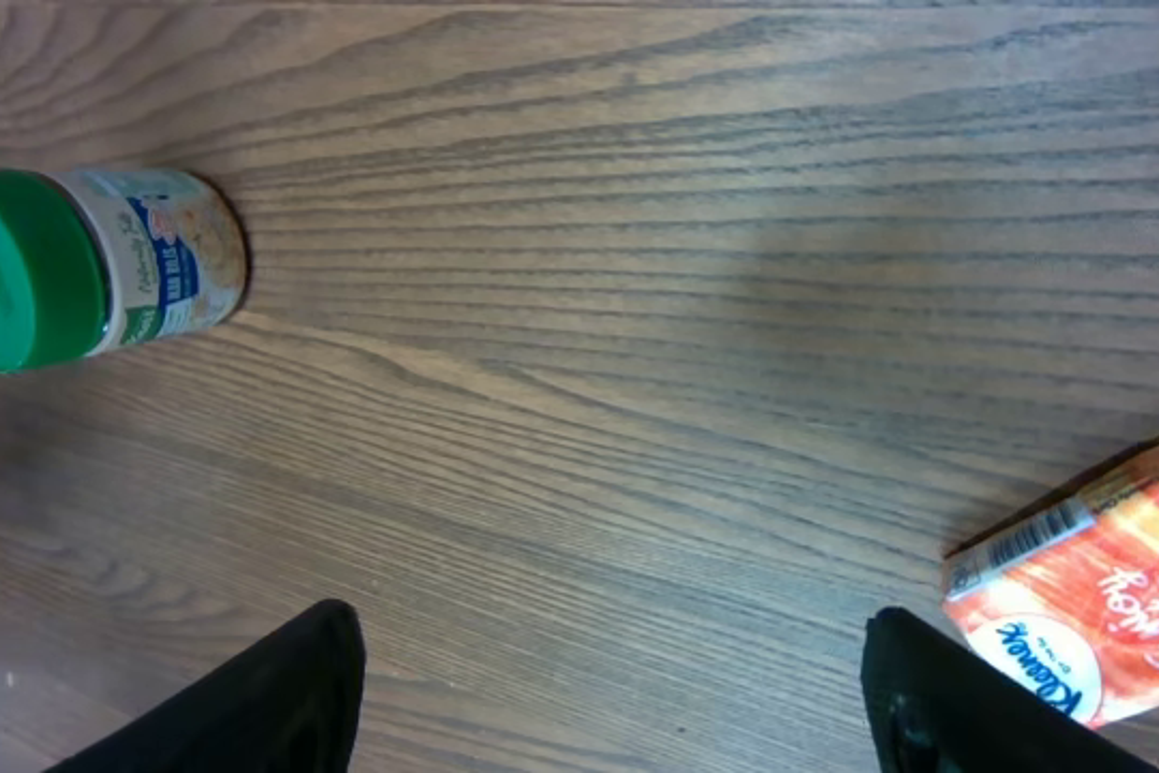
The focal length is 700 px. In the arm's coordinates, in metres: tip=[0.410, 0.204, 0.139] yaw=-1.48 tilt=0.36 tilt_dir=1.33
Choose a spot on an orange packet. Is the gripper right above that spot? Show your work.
Orange packet: pixel (1132, 598)
Going straight down, the gripper lands at: (771, 363)
Offset right in the image ≈ 0.101 m
Offset up in the image ≈ -0.045 m
Image right, in the arm's axes = (cos(yaw), sin(yaw)) = (cos(-1.48), sin(-1.48)) = (0.091, -0.996)
Image up, in the arm's axes = (-sin(yaw), cos(yaw)) = (0.996, 0.091)
Move = offset right × image right + offset up × image up = 0.101 × (0.091, -0.996) + (-0.045) × (0.996, 0.091) = (-0.036, -0.105) m
Goal = tip + move = (0.410, 0.204) + (-0.036, -0.105) = (0.374, 0.099) m
Distance to move = √((-0.036)² + (-0.105)²) = 0.111 m
Lined up (within 0.02 m)? 0.111 ≥ 0.02, so no
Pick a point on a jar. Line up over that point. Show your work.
Jar: pixel (93, 256)
Going straight down, the gripper lands at: (771, 363)
Offset right in the image ≈ -0.212 m
Offset up in the image ≈ 0.031 m
Image right, in the arm's axes = (cos(yaw), sin(yaw)) = (cos(-1.48), sin(-1.48)) = (0.091, -0.996)
Image up, in the arm's axes = (-sin(yaw), cos(yaw)) = (0.996, 0.091)
Move = offset right × image right + offset up × image up = -0.212 × (0.091, -0.996) + 0.031 × (0.996, 0.091) = (0.012, 0.214) m
Goal = tip + move = (0.410, 0.204) + (0.012, 0.214) = (0.422, 0.418) m
Distance to move = √(0.012² + 0.214²) = 0.214 m
Lined up before the move (within 0.02 m)? 0.214 ≥ 0.02, so no
